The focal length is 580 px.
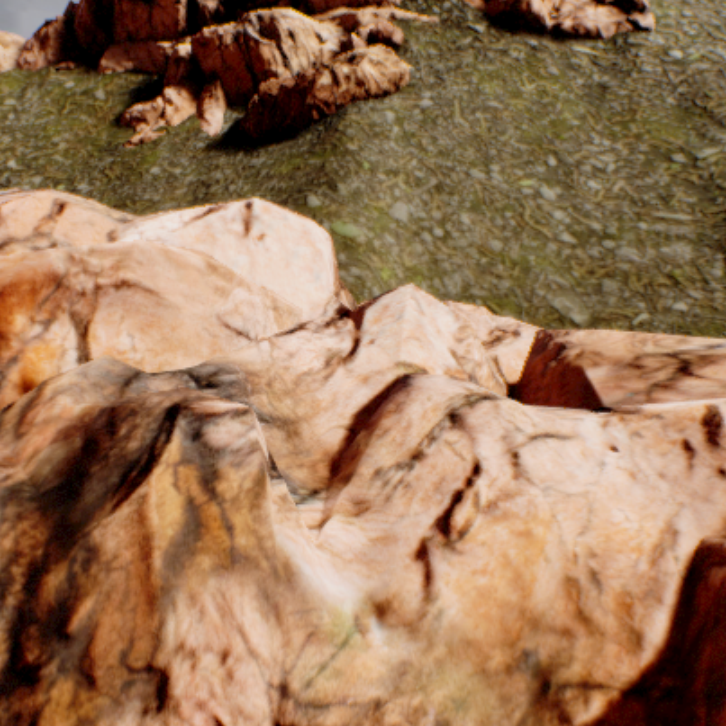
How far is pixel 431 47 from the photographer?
4327 centimetres

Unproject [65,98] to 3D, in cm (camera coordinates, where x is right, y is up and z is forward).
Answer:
(-2474, 2200, 4538)

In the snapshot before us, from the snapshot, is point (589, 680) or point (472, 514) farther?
point (472, 514)

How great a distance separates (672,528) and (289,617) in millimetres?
4891

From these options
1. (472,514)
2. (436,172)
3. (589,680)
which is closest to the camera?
(589,680)

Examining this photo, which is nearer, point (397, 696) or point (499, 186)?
point (397, 696)

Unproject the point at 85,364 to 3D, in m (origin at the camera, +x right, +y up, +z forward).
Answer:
(-4.45, -0.03, 8.71)

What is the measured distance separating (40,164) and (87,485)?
4156 centimetres

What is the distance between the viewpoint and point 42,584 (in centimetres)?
581

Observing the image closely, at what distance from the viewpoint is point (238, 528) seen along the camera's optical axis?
6.10m

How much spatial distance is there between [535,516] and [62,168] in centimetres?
4233

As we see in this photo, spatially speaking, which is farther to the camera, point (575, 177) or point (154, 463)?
point (575, 177)

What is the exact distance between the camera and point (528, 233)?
32114 mm

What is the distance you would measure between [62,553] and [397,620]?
379cm

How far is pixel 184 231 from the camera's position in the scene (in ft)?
43.6

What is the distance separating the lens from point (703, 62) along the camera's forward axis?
4443 centimetres

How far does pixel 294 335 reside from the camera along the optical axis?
11.7m

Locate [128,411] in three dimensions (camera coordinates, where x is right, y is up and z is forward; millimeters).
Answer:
(-2995, -618, 6992)

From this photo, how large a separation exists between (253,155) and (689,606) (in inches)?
1373

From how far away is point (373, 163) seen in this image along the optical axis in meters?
33.6

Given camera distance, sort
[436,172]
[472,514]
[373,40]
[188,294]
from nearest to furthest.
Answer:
[472,514] < [188,294] < [436,172] < [373,40]

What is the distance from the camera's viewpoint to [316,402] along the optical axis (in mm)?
10151

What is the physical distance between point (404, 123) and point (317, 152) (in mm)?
6085
